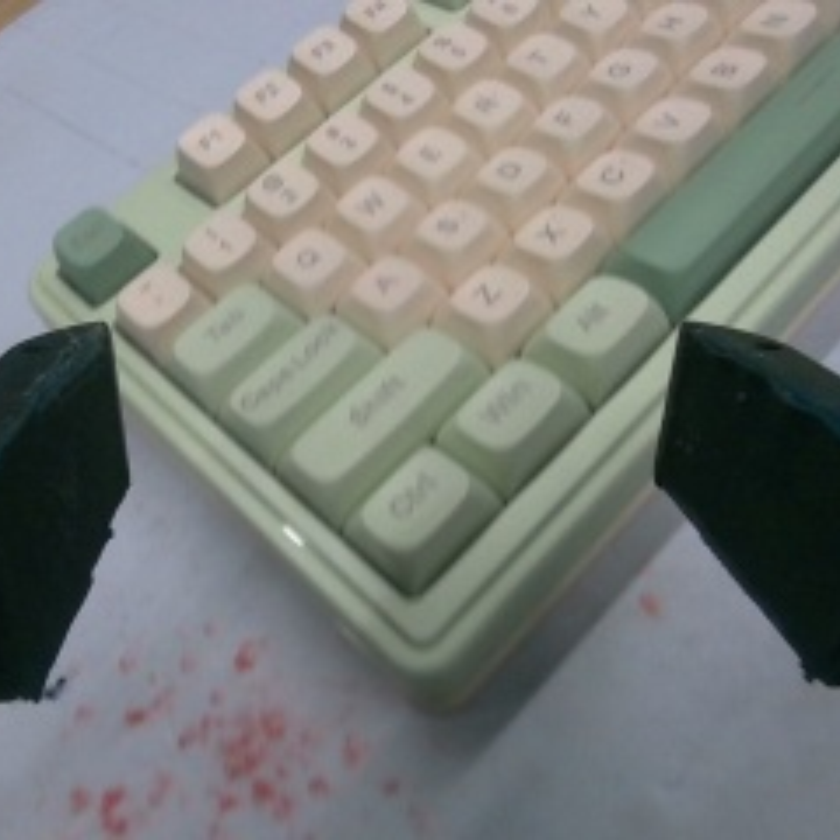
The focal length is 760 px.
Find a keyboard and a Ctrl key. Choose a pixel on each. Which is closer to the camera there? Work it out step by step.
Keyboard: at (397, 274), depth ≈ 15.2 cm
Ctrl key: at (432, 505), depth ≈ 12.4 cm
Comparison: 12.4 < 15.2
Closer to the camera: Ctrl key
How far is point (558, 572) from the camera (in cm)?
13.0
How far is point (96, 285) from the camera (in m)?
0.17
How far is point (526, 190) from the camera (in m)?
0.16
